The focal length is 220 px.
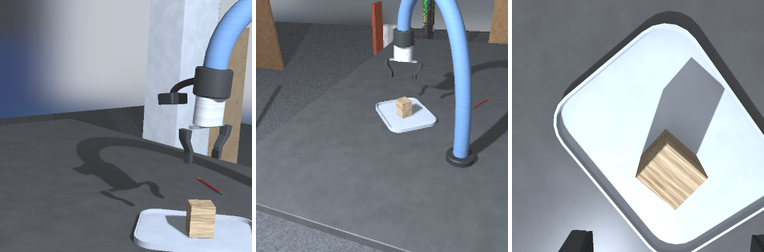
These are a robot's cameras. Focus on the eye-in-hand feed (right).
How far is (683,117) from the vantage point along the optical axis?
0.256 meters

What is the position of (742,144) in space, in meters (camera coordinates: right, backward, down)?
(0.124, -0.255, 0.022)

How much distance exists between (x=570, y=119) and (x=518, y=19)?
0.415ft

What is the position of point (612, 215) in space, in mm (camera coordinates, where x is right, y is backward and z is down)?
(-34, -292, 118)

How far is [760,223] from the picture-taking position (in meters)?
0.274

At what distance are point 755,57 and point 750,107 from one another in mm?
56

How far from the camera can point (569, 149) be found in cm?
26.7

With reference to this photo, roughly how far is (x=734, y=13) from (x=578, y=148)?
0.237 meters

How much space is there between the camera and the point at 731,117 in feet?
0.823

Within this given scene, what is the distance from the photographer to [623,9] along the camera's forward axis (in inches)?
9.62

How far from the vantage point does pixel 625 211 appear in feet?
0.928

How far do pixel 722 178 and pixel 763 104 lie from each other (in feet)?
0.329

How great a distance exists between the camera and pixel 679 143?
0.787 ft

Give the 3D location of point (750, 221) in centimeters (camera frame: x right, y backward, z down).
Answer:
(14.3, -27.5, 12.2)

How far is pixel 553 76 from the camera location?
266mm

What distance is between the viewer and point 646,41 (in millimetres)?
245
